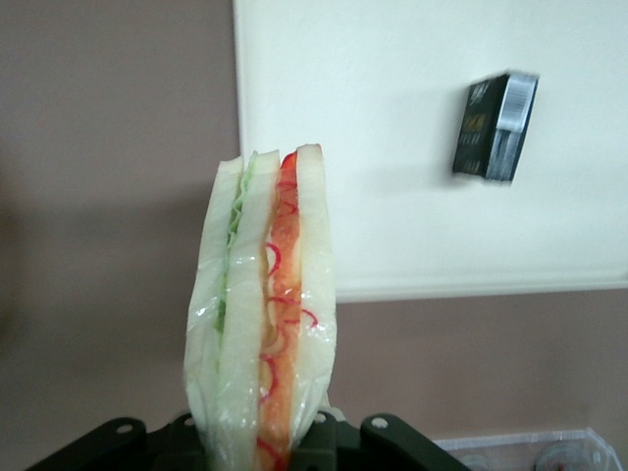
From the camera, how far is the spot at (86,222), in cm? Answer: 30.2
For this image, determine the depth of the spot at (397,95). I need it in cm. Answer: 29.9
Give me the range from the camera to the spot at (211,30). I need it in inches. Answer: 10.9
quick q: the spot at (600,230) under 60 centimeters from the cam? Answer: Yes
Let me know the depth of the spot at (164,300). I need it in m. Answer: 0.325
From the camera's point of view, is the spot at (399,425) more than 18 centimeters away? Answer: No
